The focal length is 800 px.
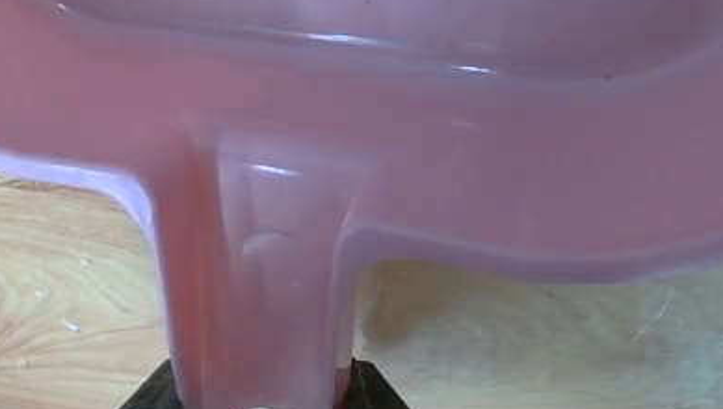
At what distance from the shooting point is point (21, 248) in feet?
0.546

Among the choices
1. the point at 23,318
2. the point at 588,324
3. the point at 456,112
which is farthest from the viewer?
the point at 23,318

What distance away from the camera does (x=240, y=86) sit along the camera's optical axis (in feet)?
0.381

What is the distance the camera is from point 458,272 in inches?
5.39

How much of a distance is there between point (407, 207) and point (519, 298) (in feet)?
0.139

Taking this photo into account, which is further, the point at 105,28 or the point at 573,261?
the point at 105,28

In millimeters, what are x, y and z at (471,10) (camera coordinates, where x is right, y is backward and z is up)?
(14, -111, 25)

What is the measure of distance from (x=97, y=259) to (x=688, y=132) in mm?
114

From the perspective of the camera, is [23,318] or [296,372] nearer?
[296,372]

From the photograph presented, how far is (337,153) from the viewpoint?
0.357ft

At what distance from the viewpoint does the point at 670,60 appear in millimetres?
108

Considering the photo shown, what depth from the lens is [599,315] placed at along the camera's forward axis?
13.4cm

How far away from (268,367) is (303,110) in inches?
1.54

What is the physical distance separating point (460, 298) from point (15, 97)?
79 mm

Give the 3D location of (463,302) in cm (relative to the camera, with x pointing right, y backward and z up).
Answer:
(1.7, -14.0, -1.7)

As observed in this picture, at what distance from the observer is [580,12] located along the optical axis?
0.108m

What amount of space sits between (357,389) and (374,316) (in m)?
0.028

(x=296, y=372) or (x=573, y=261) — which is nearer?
(x=573, y=261)

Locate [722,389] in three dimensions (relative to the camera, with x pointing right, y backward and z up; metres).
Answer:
(0.059, -0.135, -0.031)

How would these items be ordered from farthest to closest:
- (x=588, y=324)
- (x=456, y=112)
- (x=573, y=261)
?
1. (x=588, y=324)
2. (x=456, y=112)
3. (x=573, y=261)

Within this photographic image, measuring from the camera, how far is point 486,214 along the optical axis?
0.326ft

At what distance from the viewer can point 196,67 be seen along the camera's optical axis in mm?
119
